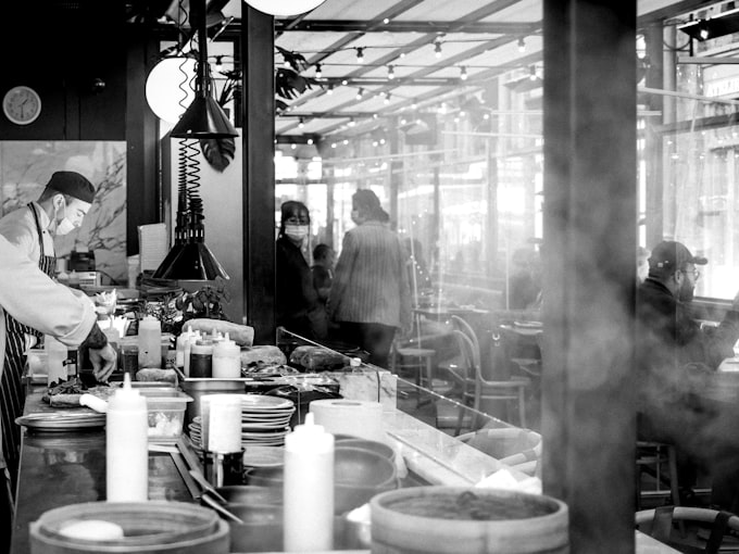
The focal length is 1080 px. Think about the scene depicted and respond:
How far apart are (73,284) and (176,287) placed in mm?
1665

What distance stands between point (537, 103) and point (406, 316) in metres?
6.78

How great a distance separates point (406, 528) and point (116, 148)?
383 inches

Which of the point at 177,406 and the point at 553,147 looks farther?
the point at 177,406

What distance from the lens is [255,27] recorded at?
5621 millimetres

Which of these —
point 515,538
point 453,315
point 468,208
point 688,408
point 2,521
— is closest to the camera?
point 515,538

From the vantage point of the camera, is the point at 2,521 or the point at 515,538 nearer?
the point at 515,538

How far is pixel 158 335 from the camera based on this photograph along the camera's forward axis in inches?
177

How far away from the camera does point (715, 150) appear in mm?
9921

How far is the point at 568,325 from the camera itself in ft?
5.71

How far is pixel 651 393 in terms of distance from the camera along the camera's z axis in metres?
6.02

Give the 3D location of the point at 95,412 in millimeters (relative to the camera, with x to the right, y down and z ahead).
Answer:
(-843, 416, 3276)

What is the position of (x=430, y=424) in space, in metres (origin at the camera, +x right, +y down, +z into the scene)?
(0.20, 0.49, 3.57)

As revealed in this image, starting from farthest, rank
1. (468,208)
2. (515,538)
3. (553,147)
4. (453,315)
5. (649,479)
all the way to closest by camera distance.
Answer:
(468,208) > (453,315) > (649,479) > (553,147) > (515,538)

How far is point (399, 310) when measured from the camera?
8931mm

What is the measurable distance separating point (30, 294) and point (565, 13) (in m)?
2.67

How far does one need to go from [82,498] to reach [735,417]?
4.29m

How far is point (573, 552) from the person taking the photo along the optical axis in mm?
1752

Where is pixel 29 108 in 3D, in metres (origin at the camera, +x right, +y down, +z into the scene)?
(-3.36, -1.67, 10.52)

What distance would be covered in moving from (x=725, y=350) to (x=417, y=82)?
350 inches

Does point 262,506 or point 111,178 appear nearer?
point 262,506

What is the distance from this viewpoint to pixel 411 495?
1.66 meters

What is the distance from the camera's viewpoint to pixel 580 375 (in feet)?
5.71
